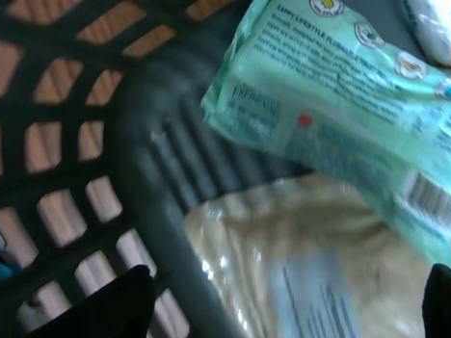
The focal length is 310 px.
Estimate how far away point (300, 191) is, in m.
0.145
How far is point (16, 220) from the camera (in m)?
0.107
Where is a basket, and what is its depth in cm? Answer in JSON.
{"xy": [170, 165], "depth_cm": 16.2}
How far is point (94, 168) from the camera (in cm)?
14.2
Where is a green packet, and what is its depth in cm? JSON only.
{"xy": [416, 130], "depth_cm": 11.3}
